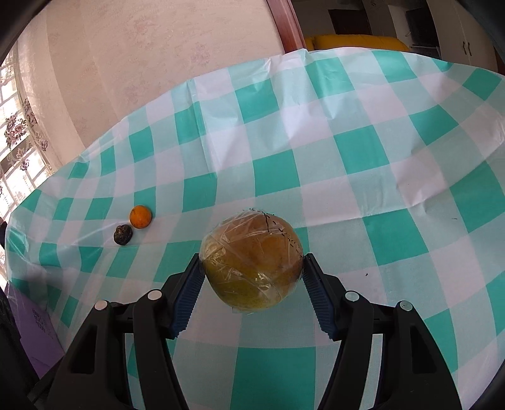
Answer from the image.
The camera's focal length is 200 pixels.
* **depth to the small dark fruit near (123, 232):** 260 mm
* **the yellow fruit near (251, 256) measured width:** 60 mm
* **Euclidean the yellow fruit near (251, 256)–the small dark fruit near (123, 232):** 261 mm
